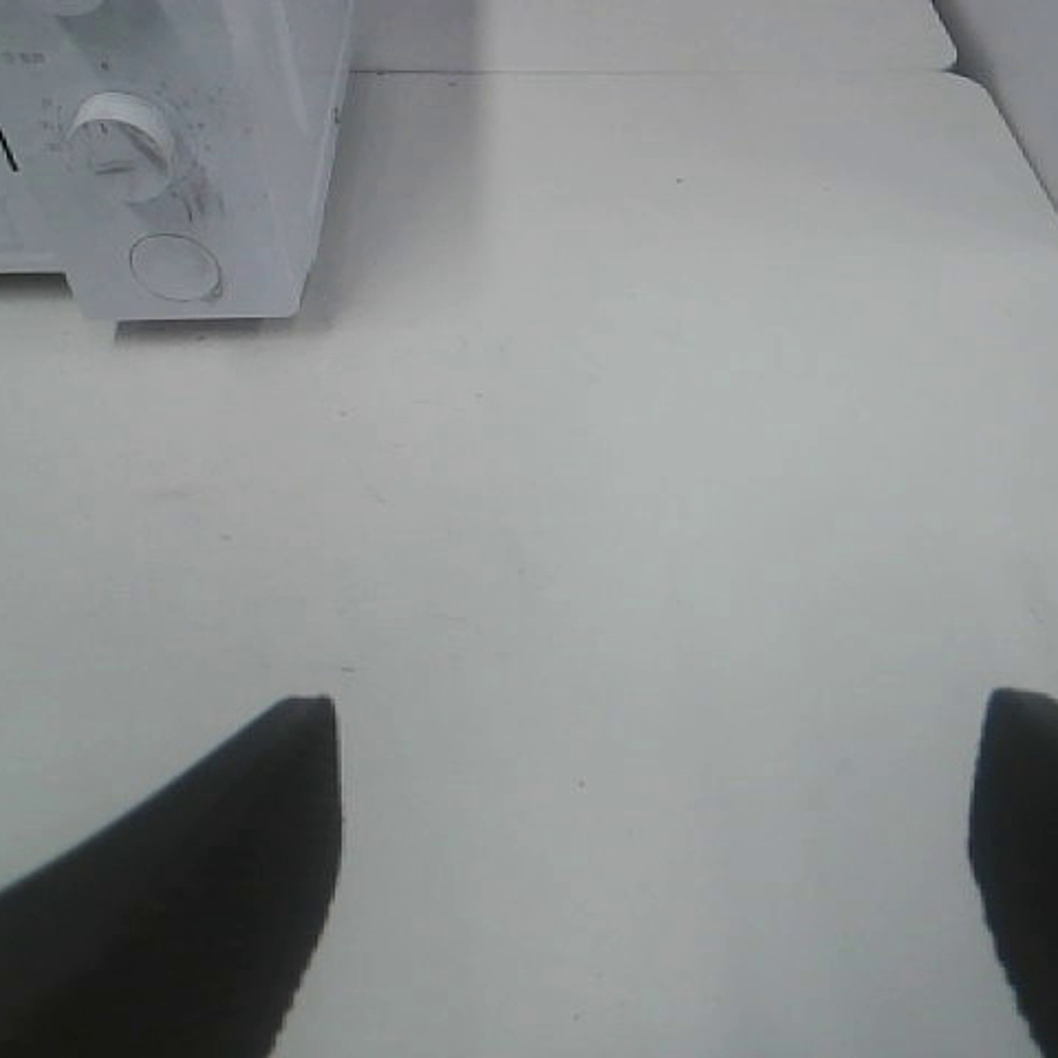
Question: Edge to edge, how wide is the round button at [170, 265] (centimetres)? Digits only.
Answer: 3.6

